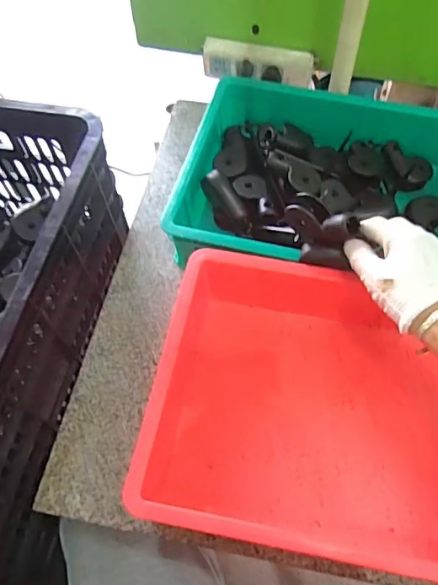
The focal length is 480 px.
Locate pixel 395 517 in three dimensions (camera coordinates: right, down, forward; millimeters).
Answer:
(168, 215, 444)

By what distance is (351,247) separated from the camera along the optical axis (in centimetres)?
45.6

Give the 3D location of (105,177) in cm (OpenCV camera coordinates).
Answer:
(-13.0, -13.1, 56.6)

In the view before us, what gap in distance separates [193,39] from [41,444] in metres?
0.634

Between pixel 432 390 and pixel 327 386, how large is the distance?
0.357 feet

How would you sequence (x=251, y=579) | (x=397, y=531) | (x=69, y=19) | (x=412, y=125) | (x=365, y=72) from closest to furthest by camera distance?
(x=397, y=531) → (x=412, y=125) → (x=365, y=72) → (x=69, y=19) → (x=251, y=579)

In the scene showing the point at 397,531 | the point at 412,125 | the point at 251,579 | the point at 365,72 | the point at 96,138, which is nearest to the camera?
the point at 397,531

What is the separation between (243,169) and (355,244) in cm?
22.5

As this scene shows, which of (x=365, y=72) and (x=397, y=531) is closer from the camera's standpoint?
(x=397, y=531)

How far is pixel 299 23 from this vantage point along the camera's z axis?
0.730m

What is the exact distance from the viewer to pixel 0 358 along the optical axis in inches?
15.61

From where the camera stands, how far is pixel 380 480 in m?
0.462

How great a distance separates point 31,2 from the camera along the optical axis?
910 mm

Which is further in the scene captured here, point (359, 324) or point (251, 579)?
point (251, 579)

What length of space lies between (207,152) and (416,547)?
19.21 inches

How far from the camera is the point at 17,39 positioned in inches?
36.79

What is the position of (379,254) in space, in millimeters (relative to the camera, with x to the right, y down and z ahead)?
(146, -33, 437)

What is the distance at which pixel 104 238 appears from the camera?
58.0 centimetres

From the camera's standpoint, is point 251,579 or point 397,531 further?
point 251,579

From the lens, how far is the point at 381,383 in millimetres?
508

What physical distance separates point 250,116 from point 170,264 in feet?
0.766

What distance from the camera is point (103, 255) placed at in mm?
595

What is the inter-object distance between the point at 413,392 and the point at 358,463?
9.7 centimetres
